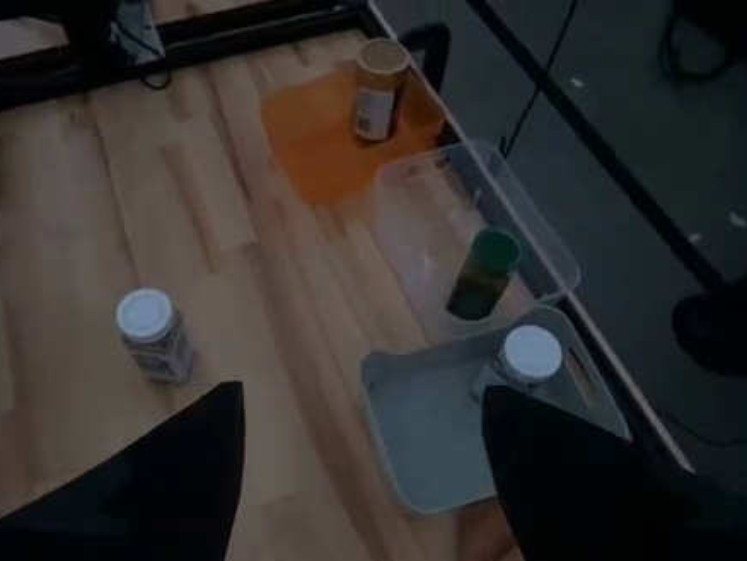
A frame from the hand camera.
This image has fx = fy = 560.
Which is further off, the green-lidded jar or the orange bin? The orange bin
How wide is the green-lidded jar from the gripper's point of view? Roughly 4.2cm
